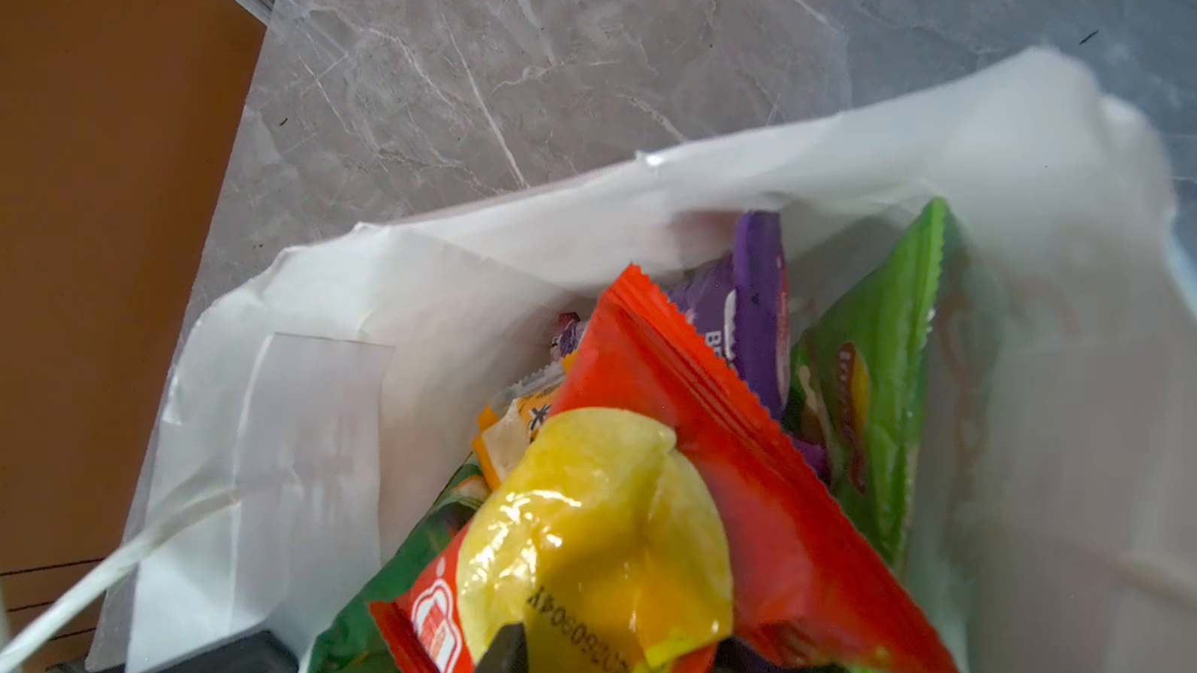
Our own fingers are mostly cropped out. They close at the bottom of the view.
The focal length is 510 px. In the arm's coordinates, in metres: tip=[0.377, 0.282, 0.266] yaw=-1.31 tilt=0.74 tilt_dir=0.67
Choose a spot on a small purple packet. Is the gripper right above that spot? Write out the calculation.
Small purple packet: pixel (729, 297)
Where the gripper would land: (603, 650)
Gap right in the picture ≈ 0.024 m
Gap up in the picture ≈ 0.067 m
Picture right, in the arm's axes = (cos(yaw), sin(yaw)) = (cos(-1.31), sin(-1.31)) = (0.258, -0.966)
Picture up, in the arm's axes = (-sin(yaw), cos(yaw)) = (0.966, 0.258)
Move = gap right × picture right + gap up × picture up = 0.024 × (0.258, -0.966) + 0.067 × (0.966, 0.258) = (0.071, -0.006) m
New position = tip + move = (0.377, 0.282) + (0.071, -0.006) = (0.448, 0.276) m
Length of the move = √(0.071² + (-0.006)²) = 0.071 m
Lined up (within 0.02 m)? 0.071 ≥ 0.02, so no
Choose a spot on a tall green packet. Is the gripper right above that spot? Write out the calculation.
Tall green packet: pixel (855, 401)
Where the gripper would land: (603, 650)
Gap right in the picture ≈ 0.051 m
Gap up in the picture ≈ 0.046 m
Picture right, in the arm's axes = (cos(yaw), sin(yaw)) = (cos(-1.31), sin(-1.31)) = (0.258, -0.966)
Picture up, in the arm's axes = (-sin(yaw), cos(yaw)) = (0.966, 0.258)
Move = gap right × picture right + gap up × picture up = 0.051 × (0.258, -0.966) + 0.046 × (0.966, 0.258) = (0.058, -0.037) m
New position = tip + move = (0.377, 0.282) + (0.058, -0.037) = (0.435, 0.245) m
Length of the move = √(0.058² + (-0.037)²) = 0.069 m
Lined up (within 0.02 m)? 0.069 ≥ 0.02, so no
